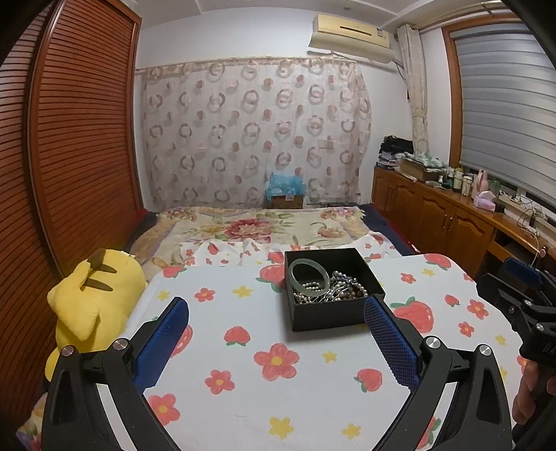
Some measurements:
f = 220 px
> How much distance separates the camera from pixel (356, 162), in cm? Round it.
211 centimetres, roughly.
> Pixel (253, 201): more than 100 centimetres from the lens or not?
Yes.
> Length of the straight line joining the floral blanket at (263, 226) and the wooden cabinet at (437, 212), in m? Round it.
approx 1.27 metres
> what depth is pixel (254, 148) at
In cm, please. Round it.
Looks like 201 centimetres.
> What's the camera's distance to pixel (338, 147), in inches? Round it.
The depth is 81 inches.
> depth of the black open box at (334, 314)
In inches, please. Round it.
Roughly 10 inches from the viewpoint.
